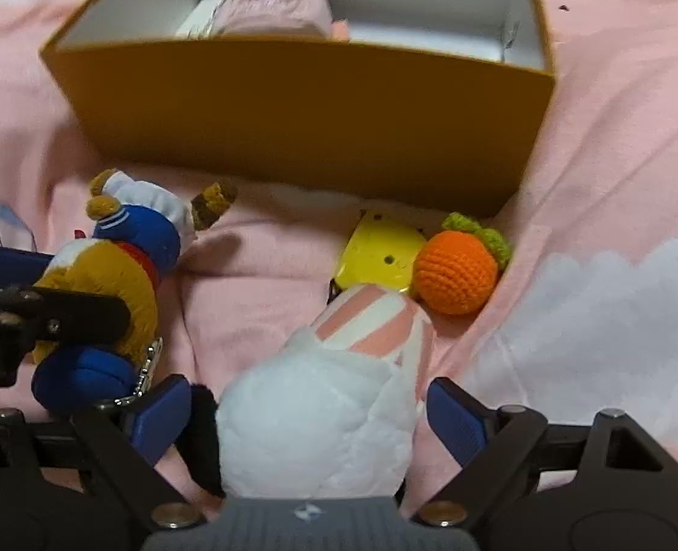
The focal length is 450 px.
### is the camera less than 200 millimetres away from the spot at pixel (443, 419)
(Y/N)
Y.

### For this image, determine the depth of the spot at pixel (617, 90). Report lengths in mm.
214

### How much distance separates the camera from the spot at pixel (200, 326), in mm?
247

